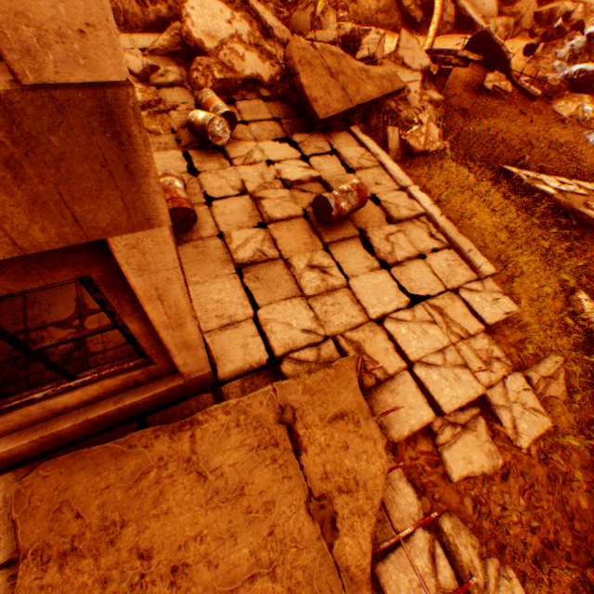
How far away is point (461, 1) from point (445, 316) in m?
17.4

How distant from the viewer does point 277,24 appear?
859 centimetres

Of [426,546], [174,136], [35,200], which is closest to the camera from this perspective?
[35,200]

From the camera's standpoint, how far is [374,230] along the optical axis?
5.63 meters

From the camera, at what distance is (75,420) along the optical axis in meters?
3.09

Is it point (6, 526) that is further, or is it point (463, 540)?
point (463, 540)

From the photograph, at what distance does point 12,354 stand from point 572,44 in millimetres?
21605

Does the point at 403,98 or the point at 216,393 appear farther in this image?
the point at 403,98

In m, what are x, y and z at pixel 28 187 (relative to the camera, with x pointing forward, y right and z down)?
(1.12, -1.01, -0.41)

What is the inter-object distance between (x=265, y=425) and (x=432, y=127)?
8387 mm

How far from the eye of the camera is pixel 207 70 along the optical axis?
7.37m

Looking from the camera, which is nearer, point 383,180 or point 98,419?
point 98,419

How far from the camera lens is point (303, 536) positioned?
9.07 ft

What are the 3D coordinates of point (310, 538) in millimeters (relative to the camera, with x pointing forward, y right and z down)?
(2764, 125, 2250)

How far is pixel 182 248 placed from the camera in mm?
4867

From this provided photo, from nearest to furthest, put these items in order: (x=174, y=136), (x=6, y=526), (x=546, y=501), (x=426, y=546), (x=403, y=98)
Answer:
(x=6, y=526)
(x=426, y=546)
(x=546, y=501)
(x=174, y=136)
(x=403, y=98)

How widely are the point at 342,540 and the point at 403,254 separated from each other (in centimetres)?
437

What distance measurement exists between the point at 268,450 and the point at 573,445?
5.15 metres

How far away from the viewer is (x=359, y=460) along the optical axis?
3156 millimetres

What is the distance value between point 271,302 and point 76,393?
262 centimetres

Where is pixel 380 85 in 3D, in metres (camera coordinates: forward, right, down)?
(8.05, 2.25, -5.73)

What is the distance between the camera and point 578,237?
25.1 ft

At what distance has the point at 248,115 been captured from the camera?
7.45 m
